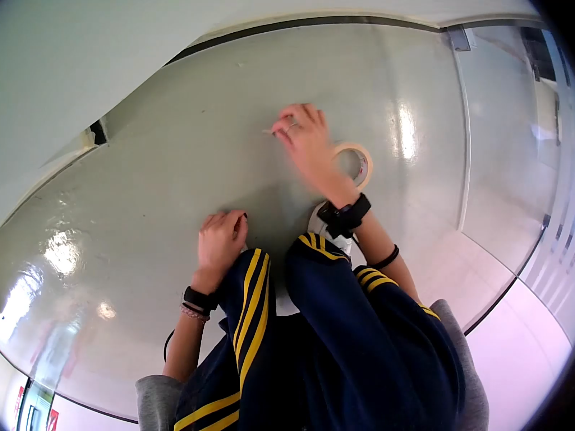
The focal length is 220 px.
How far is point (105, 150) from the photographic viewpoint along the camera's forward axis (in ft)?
0.941

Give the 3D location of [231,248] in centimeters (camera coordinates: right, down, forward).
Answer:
(-9.1, 5.5, 35.1)

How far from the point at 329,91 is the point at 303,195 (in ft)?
0.668

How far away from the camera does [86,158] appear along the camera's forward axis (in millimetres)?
277

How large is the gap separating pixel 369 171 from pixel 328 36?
0.901 ft

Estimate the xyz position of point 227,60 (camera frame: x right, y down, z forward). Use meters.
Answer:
(-0.091, -0.253, 0.286)

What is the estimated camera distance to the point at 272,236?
44.0 cm

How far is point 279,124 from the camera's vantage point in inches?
12.66

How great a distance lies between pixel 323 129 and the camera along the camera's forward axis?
307 millimetres

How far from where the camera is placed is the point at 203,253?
0.345 metres

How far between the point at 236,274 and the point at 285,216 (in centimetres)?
15.1

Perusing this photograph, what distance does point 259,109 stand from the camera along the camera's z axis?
1.096 feet

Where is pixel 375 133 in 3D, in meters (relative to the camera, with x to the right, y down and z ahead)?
(0.186, -0.167, 0.409)

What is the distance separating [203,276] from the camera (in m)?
0.332

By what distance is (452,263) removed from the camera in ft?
2.111

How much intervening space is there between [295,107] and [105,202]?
0.405m
